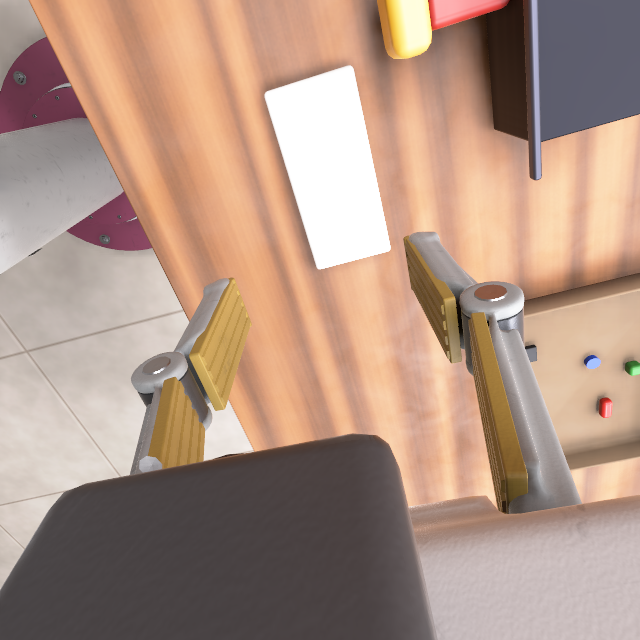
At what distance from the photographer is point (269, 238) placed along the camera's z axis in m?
0.338

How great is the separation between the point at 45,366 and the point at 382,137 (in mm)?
1426

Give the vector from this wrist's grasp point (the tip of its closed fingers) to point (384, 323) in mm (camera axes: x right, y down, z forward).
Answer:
(54, 11, 206)

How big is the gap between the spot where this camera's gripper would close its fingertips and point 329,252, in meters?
0.170

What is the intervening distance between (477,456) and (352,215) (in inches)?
11.79

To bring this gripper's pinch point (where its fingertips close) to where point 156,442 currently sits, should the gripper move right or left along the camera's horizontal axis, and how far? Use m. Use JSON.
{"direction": "left", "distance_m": 0.041}

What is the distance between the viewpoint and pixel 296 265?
1.148 ft

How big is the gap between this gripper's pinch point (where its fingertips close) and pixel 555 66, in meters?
0.181

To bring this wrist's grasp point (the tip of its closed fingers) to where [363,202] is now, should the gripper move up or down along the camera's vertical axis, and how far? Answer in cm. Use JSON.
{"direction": "up", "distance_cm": 7.8}

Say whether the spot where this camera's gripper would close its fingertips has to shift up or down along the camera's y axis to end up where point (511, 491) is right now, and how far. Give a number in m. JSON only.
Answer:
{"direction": "down", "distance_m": 0.037}

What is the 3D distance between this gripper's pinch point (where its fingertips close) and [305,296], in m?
0.192

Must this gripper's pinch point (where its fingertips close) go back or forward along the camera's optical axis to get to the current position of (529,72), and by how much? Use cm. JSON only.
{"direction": "forward", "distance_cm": 5.4}

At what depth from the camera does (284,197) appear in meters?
0.323

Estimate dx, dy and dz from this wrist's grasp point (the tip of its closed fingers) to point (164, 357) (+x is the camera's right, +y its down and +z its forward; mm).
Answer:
(-50, 19, -37)

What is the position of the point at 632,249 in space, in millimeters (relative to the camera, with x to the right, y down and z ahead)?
(249, -56, 348)

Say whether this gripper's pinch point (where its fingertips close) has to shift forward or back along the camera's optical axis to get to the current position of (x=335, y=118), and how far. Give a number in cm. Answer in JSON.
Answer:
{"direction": "forward", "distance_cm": 11.6}

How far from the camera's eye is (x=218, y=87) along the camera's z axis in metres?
0.286

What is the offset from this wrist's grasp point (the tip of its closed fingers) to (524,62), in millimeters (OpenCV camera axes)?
(108, -130, 61)

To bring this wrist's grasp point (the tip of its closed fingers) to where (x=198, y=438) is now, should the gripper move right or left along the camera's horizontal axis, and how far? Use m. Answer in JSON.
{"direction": "left", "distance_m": 0.038}

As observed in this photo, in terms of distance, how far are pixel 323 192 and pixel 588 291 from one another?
0.228 metres
